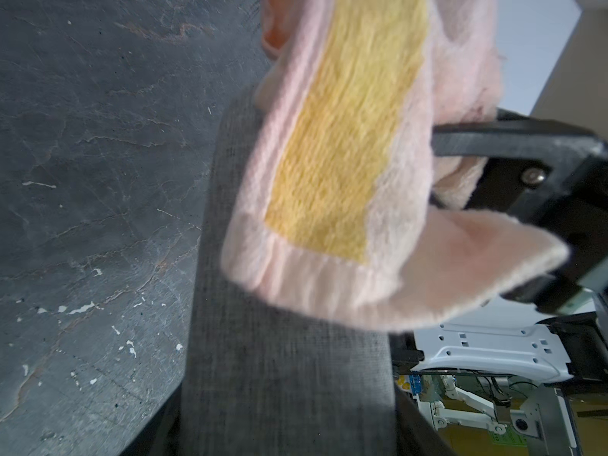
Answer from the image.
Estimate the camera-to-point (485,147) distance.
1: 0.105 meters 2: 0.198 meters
1
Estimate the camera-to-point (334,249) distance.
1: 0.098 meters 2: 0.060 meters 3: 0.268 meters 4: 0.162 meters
2
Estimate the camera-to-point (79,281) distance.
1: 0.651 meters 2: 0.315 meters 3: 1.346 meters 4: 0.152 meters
4
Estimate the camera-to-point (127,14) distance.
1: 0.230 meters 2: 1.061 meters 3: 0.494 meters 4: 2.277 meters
1
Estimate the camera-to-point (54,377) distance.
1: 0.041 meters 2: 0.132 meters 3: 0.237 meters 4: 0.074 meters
2
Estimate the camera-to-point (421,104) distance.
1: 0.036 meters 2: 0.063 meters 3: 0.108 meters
2
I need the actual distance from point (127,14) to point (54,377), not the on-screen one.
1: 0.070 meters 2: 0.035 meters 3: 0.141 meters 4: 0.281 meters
4
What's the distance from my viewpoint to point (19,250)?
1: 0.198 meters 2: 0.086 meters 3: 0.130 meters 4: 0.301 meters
3
